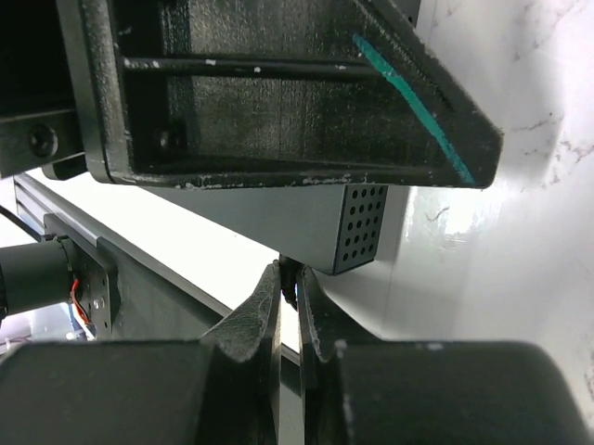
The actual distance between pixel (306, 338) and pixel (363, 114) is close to 4.9 cm.
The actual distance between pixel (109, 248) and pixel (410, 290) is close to 27.0 cm.
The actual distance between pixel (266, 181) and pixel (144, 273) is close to 22.1 cm.
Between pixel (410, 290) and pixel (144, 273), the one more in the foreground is pixel (410, 290).
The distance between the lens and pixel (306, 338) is 7.7 cm.
